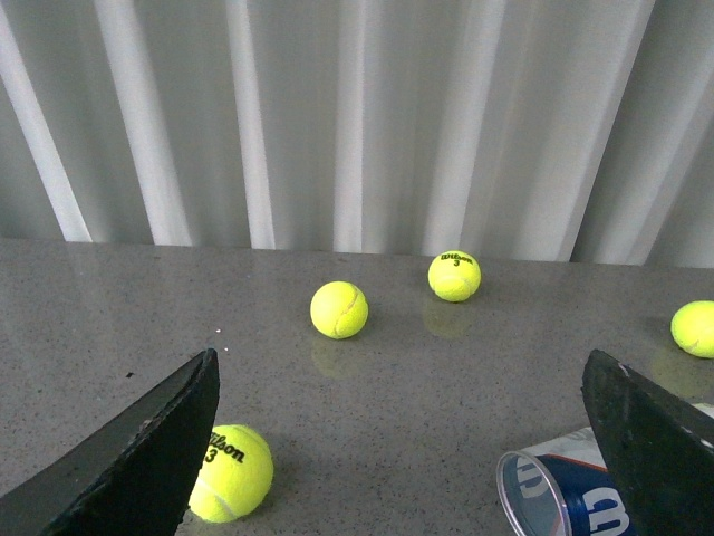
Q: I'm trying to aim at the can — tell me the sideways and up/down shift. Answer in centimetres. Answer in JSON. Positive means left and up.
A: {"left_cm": -11.0, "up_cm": -17.2}
